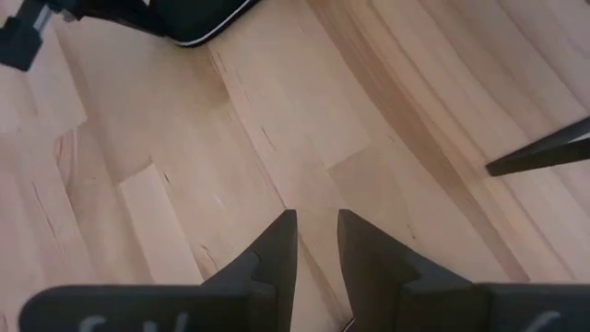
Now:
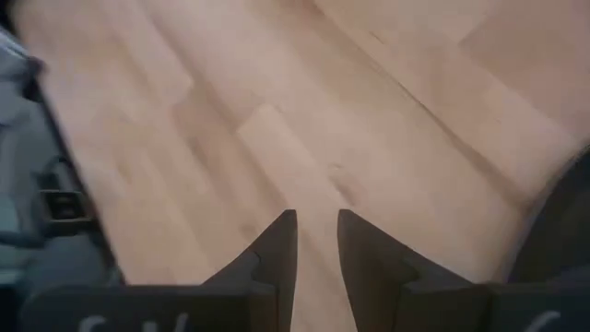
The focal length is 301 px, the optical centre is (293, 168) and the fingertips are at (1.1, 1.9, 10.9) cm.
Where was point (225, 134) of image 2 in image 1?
[107, 183]
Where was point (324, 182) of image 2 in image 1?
[187, 258]
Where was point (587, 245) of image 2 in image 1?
out of view
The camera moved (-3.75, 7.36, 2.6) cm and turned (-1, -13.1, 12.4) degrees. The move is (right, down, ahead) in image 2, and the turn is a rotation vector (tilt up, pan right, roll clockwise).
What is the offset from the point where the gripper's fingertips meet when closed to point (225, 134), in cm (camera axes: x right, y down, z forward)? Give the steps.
Match in image 1: (107, 183)
Lens distortion: small
Corrected for the turn = (107, 183) rotated by (1, 13.1, -12.4) degrees = (197, 205)
Disparity in y = 205 - 134 = 71 px
Pixels from centre = 205 - 168 = 37 px
Depth = (focal length * move down - pixels from centre * move ahead) / disparity = (301 * 7.36 - 37 * 2.6) / 71 = (2215.36 - 96.2) / 71 = 2119.16 / 71 = 29.8 cm
Right of the camera = (x - centre x) * depth / focal length = (225 - 293) * 29.8 / 301 = -6.7 cm
Down from the camera = (y - centre y) * depth / focal length = (134 - 168) * 29.8 / 301 = -3.4 cm
Offset = (right, down, depth) - fingertips = (-6.7, -3.4, 29.8) - (1.1, 1.9, 10.9) = (-7.8, -5.3, 18.9) cm
If I closed now, would that point be between the fingertips? no
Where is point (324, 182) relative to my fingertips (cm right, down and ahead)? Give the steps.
Match in image 1: (187, 258)
Lens distortion: small
Corrected for the turn = (187, 258) rotated by (1, 13.1, -12.4) degrees = (279, 261)
Disparity in y = 261 - 182 = 79 px
Pixels from centre = 261 - 168 = 93 px
Depth = (focal length * move down - pixels from centre * move ahead) / disparity = (301 * 7.36 - 93 * 2.6) / 79 = (2215.36 - 241.8) / 79 = 1973.56 / 79 = 25.0 cm
Right of the camera = (x - centre x) * depth / focal length = (324 - 293) * 25.0 / 301 = 2.6 cm
Down from the camera = (y - centre y) * depth / focal length = (182 - 168) * 25.0 / 301 = 1.2 cm
Offset = (right, down, depth) - fingertips = (2.6, 1.2, 25.0) - (1.1, 1.9, 10.9) = (1.5, -0.7, 14.1) cm
If I closed now, would that point be between the fingertips? no
